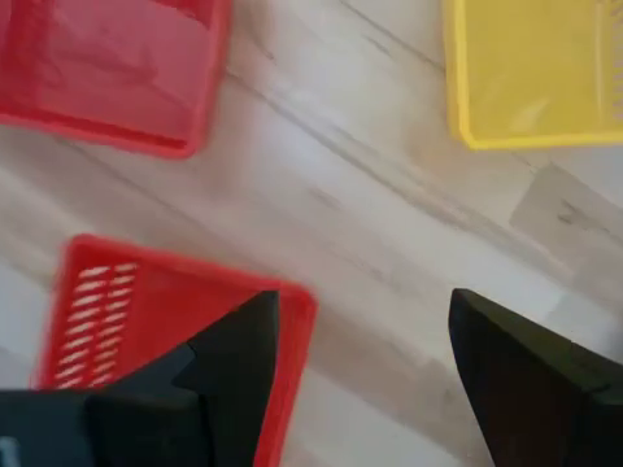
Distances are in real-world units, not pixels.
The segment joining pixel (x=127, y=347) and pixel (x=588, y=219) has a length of 28 centimetres.
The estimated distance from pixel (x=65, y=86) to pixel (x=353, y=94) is 16 centimetres.
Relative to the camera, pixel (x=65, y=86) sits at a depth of 24 centimetres.
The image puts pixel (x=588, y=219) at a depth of 24 centimetres.
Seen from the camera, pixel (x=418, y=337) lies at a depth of 24 centimetres.
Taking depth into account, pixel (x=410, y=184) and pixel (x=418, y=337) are 9 centimetres apart.
